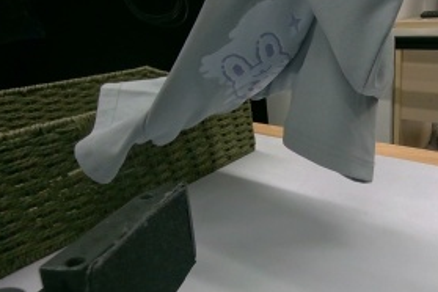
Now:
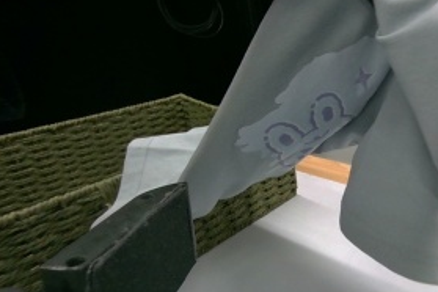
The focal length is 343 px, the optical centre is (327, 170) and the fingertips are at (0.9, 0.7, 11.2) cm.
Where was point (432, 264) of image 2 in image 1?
[349, 160]
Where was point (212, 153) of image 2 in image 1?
[179, 79]
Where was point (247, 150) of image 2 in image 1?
[208, 76]
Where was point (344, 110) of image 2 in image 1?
[282, 48]
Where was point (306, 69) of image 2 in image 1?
[251, 12]
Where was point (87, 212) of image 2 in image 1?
[64, 141]
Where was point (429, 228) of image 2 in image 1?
[346, 133]
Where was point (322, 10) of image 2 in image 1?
out of view
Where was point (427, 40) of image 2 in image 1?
out of view
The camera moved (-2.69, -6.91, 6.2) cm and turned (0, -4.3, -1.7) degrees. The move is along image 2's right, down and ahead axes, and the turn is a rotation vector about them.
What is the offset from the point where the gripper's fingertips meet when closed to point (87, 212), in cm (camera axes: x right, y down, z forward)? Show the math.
Match in image 1: (64, 141)
Lens distortion: small
Corrected for the turn = (64, 141) rotated by (0, 4.3, 1.7) degrees = (104, 135)
Parallax in y = 135 - 212 = -77 px
Pixels from centre = 135 - 170 = -35 px
Depth = (focal length · move down - pixels from centre · move ahead) / parallax = (343 · (-6.91) - (-35) · 6.2) / (-77) = (-2370.13 - (-217)) / (-77) = -2153.13 / (-77) = 28.0 cm
Right of the camera ≈ -19.9 cm
Down from the camera ≈ 3.5 cm
From the fingertips = (right, down, depth) - fingertips = (-19.9, 3.5, 28.0) - (0.9, 0.7, 11.2) = (-20.8, 2.8, 16.8) cm
Would the fingertips close on that exact spot? no
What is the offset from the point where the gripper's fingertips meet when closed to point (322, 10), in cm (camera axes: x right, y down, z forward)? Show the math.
Match in image 1: out of view, so can't triangulate
Depth by eye ≈ 16.6 cm
Right of the camera = (x - centre x) · depth / focal length = (322 - 327) · 16.6 / 343 = -0.2 cm
Down from the camera = (y - centre y) · depth / focal length = (10 - 170) · 16.6 / 343 = -7.7 cm
From the fingertips = (right, down, depth) - fingertips = (-0.2, -7.7, 16.6) - (0.9, 0.7, 11.2) = (-1.1, -8.4, 5.4) cm
Would the fingertips close on that exact spot? no
